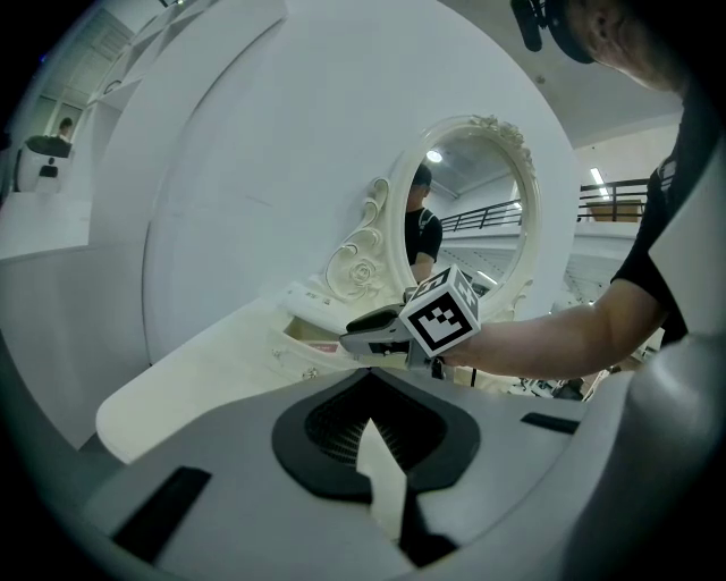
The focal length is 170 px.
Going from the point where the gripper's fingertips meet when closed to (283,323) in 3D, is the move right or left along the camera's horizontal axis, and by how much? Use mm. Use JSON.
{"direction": "left", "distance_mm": 149}

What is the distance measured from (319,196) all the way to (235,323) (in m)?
0.349

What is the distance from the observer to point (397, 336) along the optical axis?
0.679 feet

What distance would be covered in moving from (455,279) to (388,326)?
0.115m

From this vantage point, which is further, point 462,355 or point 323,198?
point 323,198

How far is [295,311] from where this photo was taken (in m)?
0.303

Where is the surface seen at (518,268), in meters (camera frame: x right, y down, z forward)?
(0.535, -0.068, 0.470)

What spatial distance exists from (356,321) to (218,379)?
0.234 metres

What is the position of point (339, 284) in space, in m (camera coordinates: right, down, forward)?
(-0.059, -0.010, 0.420)

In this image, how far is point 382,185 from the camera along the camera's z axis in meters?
0.371

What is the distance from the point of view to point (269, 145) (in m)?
0.355

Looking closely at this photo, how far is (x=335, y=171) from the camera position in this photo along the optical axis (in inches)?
14.81

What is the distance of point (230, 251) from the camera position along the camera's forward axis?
412 millimetres

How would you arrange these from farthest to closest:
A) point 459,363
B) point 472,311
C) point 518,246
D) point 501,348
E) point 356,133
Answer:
point 518,246 > point 356,133 > point 459,363 > point 501,348 > point 472,311

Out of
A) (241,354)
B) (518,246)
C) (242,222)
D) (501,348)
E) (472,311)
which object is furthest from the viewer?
(518,246)

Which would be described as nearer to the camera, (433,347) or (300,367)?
(433,347)

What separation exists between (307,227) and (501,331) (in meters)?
0.442

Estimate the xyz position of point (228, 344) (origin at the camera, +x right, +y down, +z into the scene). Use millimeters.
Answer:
(-237, 99, 248)

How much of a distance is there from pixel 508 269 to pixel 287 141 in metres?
0.796

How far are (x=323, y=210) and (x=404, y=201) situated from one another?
0.659 ft

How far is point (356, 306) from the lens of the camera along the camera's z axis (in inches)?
17.38

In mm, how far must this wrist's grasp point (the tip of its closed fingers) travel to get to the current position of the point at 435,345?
95

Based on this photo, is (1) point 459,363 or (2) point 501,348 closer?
(2) point 501,348

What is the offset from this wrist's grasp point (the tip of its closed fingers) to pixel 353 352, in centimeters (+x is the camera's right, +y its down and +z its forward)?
(-2.4, 4.4, 13.9)

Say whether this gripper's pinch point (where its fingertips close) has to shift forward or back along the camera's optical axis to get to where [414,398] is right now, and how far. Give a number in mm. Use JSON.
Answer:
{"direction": "back", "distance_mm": 44}

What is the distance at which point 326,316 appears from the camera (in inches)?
13.01

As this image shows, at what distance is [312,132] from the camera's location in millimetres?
353
